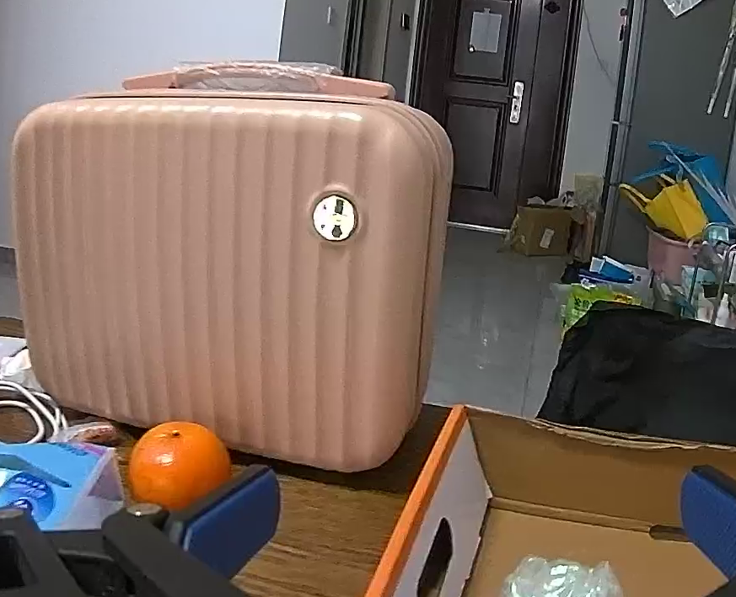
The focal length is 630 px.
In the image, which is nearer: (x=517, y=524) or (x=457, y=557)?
(x=457, y=557)

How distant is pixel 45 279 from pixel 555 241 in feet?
12.913

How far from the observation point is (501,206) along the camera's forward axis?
15.225 ft

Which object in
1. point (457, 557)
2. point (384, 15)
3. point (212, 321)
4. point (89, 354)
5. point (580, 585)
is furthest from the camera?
point (384, 15)

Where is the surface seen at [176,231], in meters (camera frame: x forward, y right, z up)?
(0.373, -0.118, 0.040)

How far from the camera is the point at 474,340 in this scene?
2783mm

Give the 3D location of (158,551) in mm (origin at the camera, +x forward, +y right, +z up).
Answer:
(85, -32, -36)

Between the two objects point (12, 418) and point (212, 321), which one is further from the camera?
point (12, 418)

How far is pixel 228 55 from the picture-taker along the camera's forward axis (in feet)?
8.387

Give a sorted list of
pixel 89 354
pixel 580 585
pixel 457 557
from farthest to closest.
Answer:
pixel 89 354 > pixel 457 557 > pixel 580 585

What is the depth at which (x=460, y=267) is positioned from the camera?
12.424ft

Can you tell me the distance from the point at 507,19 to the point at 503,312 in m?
2.405

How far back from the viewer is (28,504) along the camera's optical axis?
0.271 m

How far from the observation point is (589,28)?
4.037 m

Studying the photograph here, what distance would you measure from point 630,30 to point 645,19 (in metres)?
0.090

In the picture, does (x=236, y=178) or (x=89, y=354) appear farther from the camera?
(x=89, y=354)

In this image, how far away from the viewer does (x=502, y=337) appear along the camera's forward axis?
2.825 m

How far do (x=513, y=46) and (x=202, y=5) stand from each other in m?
2.550

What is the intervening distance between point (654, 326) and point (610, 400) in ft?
0.537

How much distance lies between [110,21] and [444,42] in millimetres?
2563

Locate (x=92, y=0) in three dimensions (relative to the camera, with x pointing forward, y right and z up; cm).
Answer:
(264.7, -141.2, 143.9)

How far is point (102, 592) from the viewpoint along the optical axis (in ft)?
0.293

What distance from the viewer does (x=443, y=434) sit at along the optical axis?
1.102 ft
